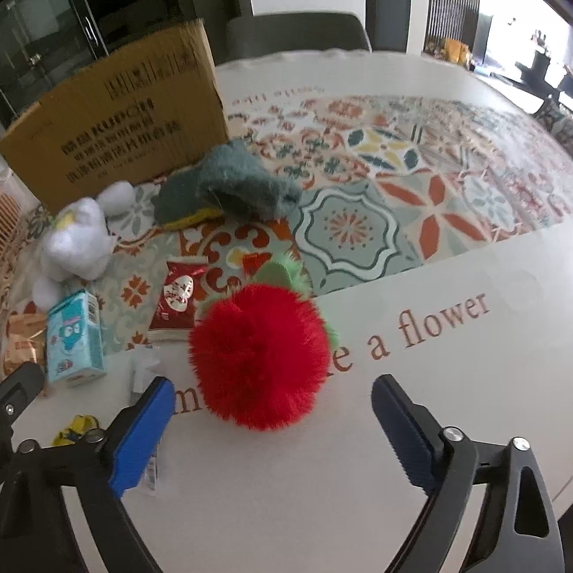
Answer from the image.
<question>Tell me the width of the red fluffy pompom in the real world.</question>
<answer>73 mm.</answer>
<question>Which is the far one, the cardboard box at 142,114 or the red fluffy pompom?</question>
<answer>The cardboard box.</answer>
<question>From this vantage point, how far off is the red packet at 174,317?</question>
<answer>176 mm.</answer>
